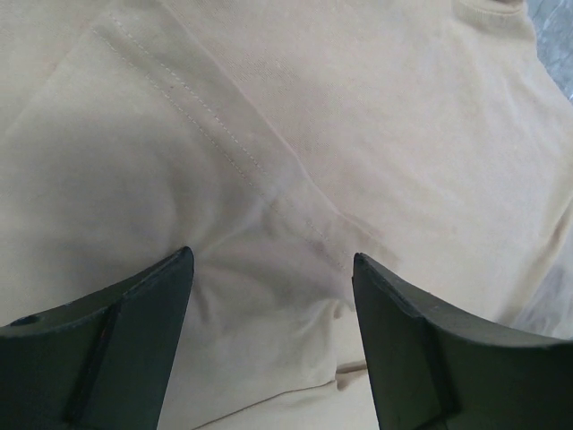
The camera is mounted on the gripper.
Input: Along the direction of approach, how far does the cloth near (283, 138) lie ahead of the tips?
Output: Roughly 2.0 inches
